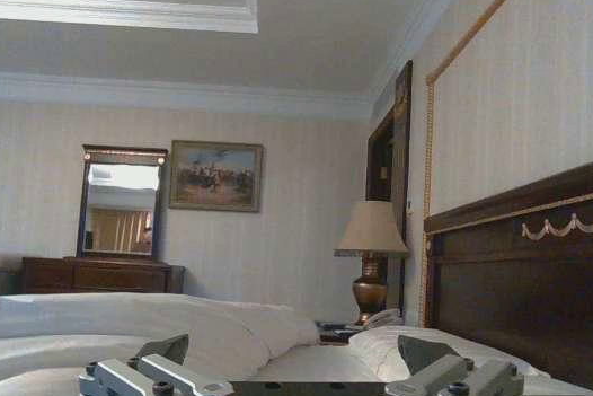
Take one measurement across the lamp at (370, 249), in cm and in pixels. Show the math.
Real size ≈ 57.7 cm
Opposite edges: (356, 202), (385, 298)
Apparent size = sqrt((385 - 356)^2 + (298 - 202)^2) = 100 px
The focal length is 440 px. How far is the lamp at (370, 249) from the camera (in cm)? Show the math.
Depth = focal length * real size / apparent size = 440 * 57.7 / 100 = 253.9 cm
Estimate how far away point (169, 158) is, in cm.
382.5
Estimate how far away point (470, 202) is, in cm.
177.9
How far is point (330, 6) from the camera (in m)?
2.612
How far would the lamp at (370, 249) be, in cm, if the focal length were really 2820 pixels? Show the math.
Depth = focal length * real size / apparent size = 2820 * 57.7 / 100 = 1627.1 cm
